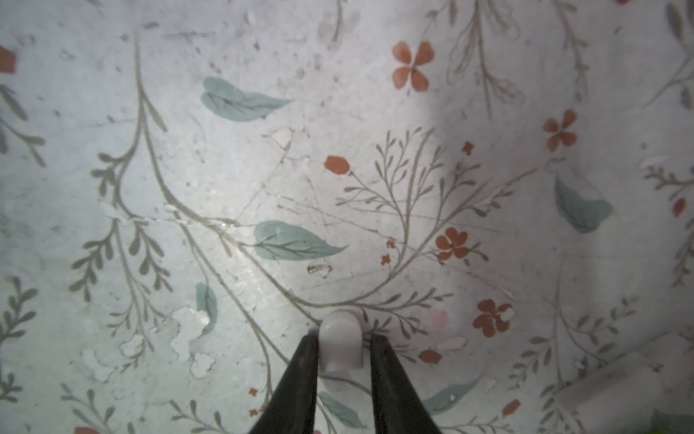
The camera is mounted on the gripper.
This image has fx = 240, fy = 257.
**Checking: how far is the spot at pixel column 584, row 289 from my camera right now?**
3.8 inches.

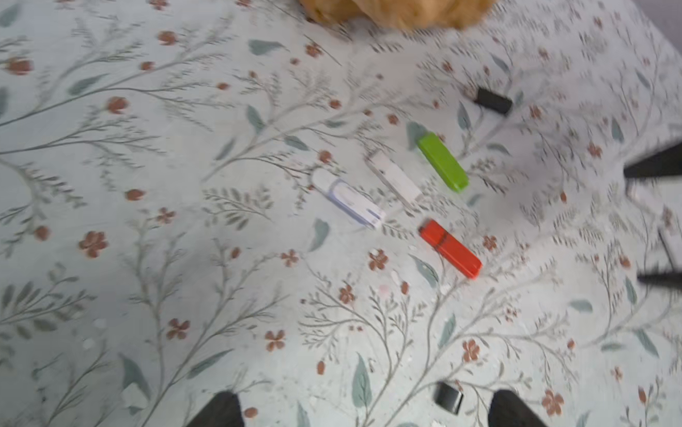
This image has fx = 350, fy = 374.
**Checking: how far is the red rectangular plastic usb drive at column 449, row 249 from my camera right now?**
11.0 inches.

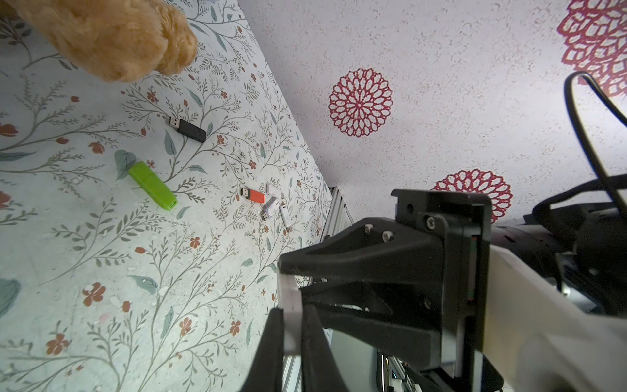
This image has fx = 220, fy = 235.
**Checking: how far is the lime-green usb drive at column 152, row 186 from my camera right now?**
10.1 inches.

